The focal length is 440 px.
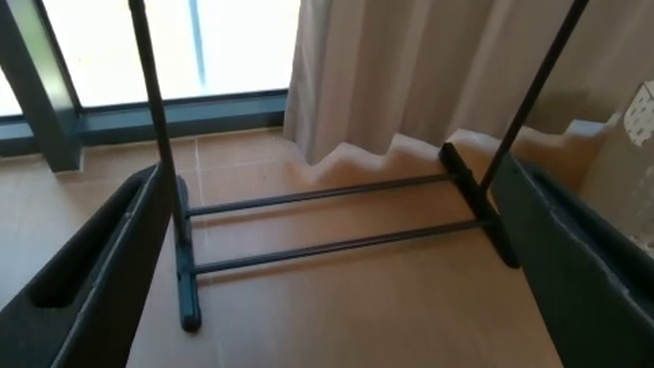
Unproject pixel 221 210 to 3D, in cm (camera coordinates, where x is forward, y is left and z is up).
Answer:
(105.2, 25.6, -6.4)

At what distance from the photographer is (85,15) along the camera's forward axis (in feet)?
3.384

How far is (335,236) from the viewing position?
1057 millimetres

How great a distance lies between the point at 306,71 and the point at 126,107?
56.1cm

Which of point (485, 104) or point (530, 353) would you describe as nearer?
point (530, 353)

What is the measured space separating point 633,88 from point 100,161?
5.036ft

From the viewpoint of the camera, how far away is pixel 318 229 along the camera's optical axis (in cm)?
106.8

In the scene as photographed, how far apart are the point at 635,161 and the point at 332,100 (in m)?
0.657

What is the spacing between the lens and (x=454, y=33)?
105.2 centimetres

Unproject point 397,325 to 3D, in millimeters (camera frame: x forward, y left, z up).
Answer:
(915, -145, -294)

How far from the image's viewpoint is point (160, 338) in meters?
0.835

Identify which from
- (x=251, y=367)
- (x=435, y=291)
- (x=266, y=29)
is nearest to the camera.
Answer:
(x=251, y=367)

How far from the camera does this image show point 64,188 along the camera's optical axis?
3.501ft

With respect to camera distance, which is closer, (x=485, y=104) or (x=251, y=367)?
(x=251, y=367)

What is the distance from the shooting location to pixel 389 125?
1154mm

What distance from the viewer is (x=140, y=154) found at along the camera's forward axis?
3.868 ft

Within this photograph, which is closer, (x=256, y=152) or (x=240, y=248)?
(x=240, y=248)

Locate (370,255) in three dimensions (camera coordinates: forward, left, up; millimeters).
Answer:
(1032, -100, -166)

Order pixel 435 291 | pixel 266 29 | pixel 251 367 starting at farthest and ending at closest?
pixel 266 29, pixel 435 291, pixel 251 367

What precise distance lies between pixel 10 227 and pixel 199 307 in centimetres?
50.3

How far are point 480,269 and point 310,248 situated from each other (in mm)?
395

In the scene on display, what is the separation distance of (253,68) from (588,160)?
3.369 ft

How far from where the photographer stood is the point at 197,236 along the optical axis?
1.016 m
